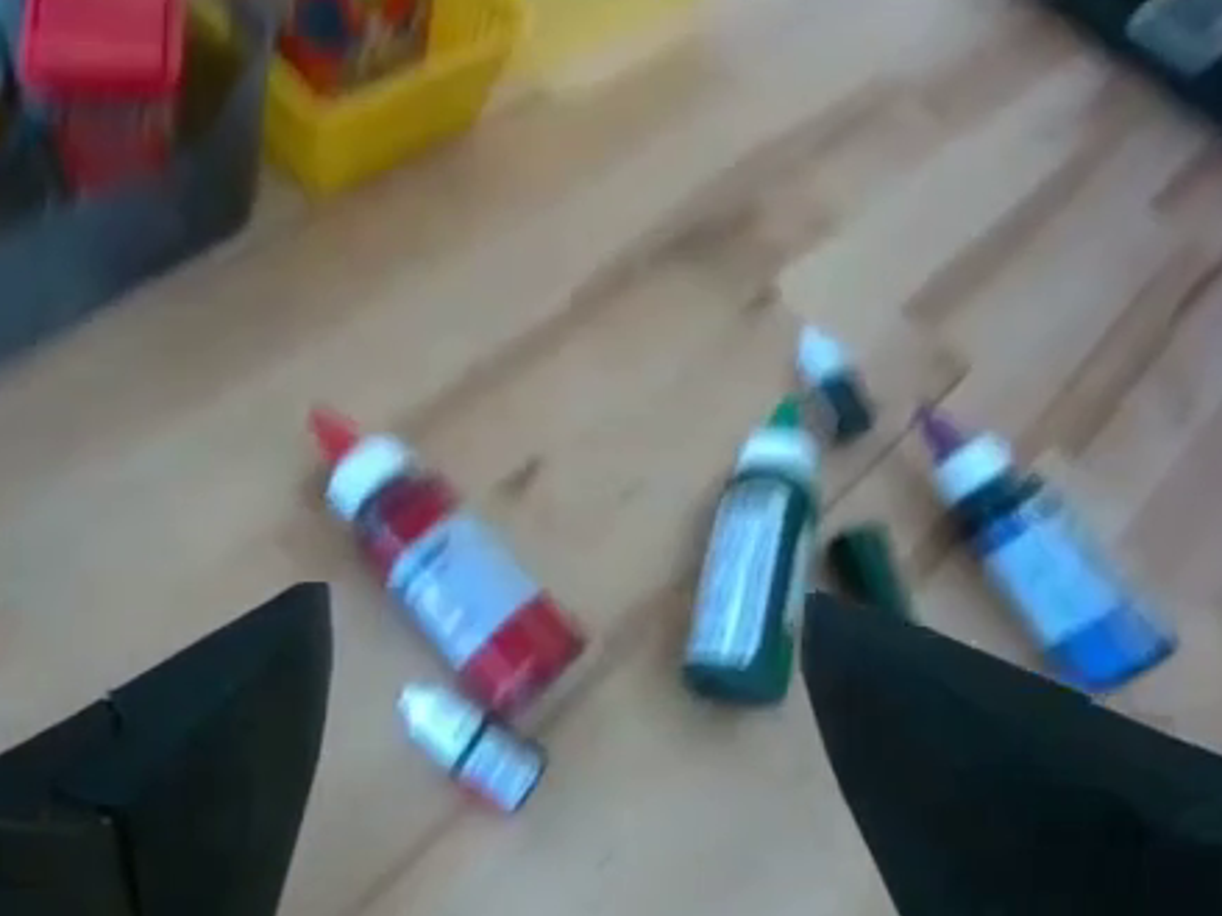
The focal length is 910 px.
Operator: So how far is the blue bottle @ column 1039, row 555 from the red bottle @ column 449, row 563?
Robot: Best guess: 213 millimeters.
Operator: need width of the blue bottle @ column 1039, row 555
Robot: It's about 36 millimeters across.
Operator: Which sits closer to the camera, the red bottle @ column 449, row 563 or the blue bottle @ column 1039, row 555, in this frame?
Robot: The closer one is the red bottle.
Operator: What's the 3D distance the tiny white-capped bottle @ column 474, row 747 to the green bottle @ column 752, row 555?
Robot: It comes to 109 millimeters.
